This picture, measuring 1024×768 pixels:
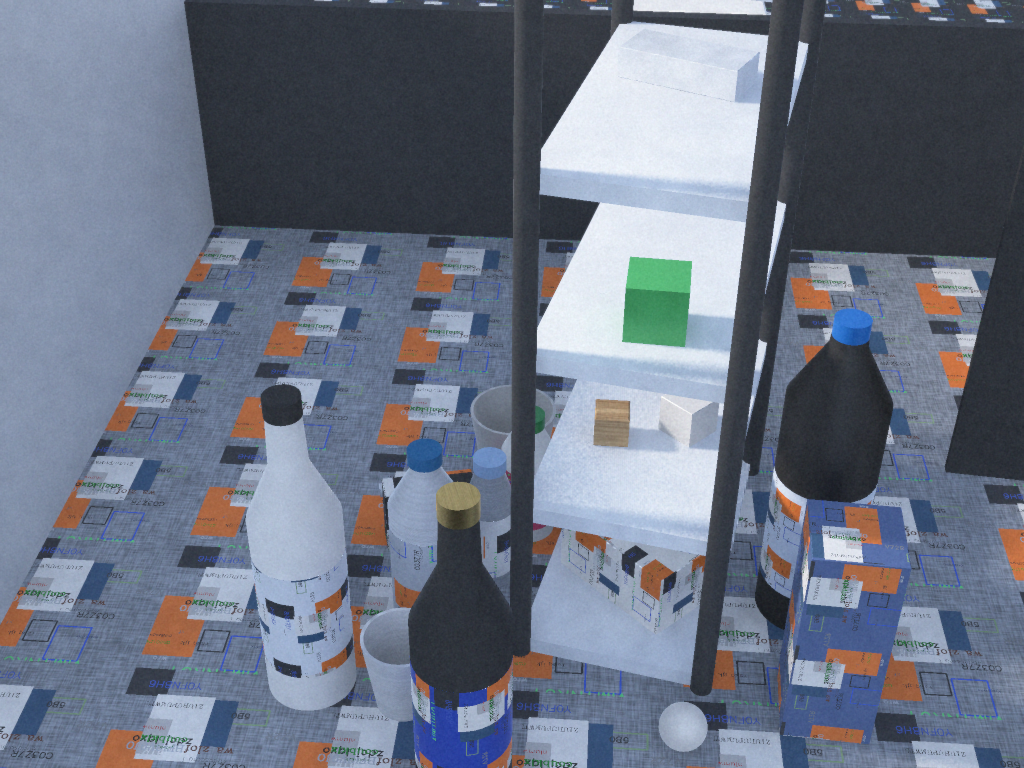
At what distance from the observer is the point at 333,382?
153.2 cm

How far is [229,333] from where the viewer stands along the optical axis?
161.5cm

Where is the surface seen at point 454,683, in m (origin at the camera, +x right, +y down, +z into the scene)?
(-0.041, 0.213, 0.950)

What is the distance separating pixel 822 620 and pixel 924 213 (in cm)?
87.1

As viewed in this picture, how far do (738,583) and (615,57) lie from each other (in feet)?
1.649

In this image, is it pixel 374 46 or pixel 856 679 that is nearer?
pixel 856 679

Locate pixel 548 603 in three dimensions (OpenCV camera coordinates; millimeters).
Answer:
(33, 200, 1220)

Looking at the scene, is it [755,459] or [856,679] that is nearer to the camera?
[856,679]

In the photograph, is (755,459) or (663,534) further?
(755,459)

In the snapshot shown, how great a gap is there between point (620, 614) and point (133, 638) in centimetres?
43.8

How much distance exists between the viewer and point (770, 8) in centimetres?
465.5

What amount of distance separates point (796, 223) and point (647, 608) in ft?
2.498

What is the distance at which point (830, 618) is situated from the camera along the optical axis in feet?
3.394

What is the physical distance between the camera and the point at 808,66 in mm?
1140

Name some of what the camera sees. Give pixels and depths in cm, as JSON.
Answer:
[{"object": "box", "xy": [841, 619], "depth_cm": 103.4}]

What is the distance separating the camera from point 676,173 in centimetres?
92.6

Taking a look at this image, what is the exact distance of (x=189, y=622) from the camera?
1.219 meters

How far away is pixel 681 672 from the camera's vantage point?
1.155m
